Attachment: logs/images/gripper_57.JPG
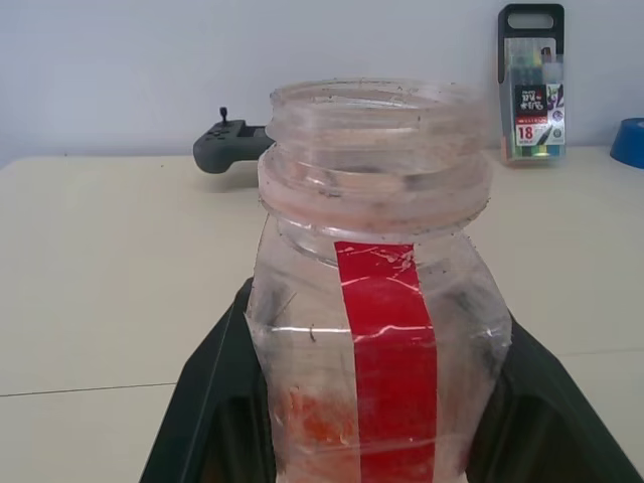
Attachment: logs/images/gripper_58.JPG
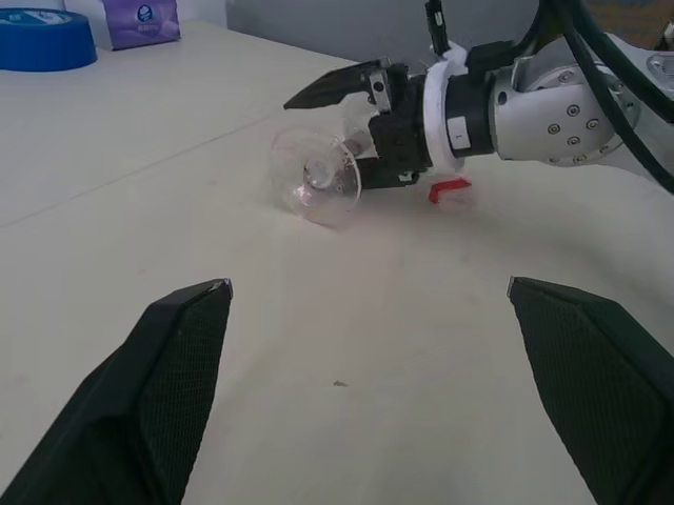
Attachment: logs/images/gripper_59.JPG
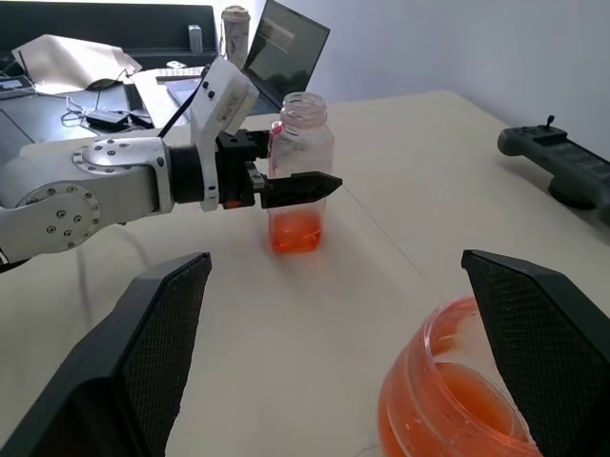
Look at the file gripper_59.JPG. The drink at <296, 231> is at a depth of 37 cm.
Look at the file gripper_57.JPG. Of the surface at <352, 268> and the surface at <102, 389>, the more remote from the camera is the surface at <102, 389>.
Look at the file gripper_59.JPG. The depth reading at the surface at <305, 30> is 93 cm.
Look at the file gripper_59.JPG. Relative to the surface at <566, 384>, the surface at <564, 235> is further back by 38 cm.
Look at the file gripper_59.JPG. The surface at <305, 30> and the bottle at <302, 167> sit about 75 cm from each other.
